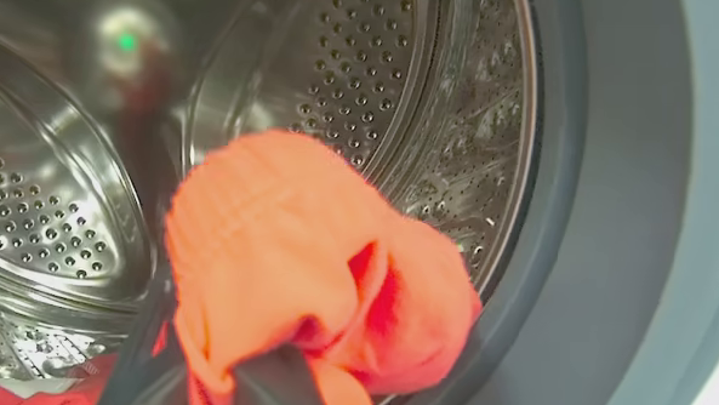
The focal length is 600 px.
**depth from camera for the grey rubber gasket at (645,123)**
0.141 m.

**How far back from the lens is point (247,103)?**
0.409 m.

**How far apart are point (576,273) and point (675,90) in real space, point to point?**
0.066 m.

